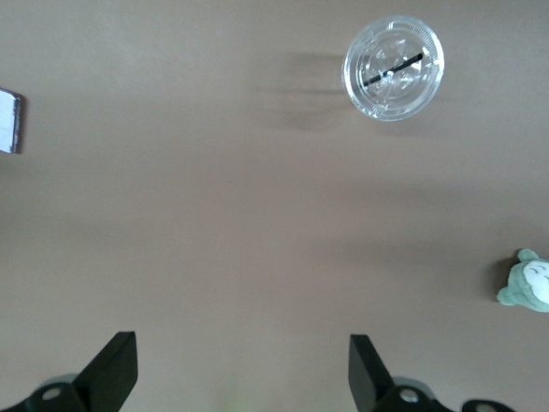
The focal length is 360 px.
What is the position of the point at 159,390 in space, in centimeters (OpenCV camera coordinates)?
(-21.0, 33.7, 64.8)

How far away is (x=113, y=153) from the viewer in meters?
0.532

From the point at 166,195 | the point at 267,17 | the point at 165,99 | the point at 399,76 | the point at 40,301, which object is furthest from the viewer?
the point at 40,301

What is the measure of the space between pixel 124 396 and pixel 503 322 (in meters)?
0.648

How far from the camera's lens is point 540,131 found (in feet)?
1.681

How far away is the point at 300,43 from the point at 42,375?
71.5 cm

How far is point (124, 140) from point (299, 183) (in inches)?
10.40

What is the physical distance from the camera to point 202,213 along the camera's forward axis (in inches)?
21.85

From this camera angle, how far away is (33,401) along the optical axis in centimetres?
10.1

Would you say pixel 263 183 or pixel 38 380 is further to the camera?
pixel 38 380

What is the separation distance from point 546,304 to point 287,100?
46.5cm

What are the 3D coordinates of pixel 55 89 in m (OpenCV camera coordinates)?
(-0.311, -0.165, 0.509)

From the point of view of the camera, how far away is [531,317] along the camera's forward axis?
594mm

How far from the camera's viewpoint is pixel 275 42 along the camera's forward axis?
19.18 inches

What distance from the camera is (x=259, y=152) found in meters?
0.528

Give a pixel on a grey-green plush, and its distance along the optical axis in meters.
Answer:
(535, 285), 0.511 meters

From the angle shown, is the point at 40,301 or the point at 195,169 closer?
the point at 195,169

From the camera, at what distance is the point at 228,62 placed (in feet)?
1.624

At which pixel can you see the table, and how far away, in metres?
(240, 369), 0.632 metres
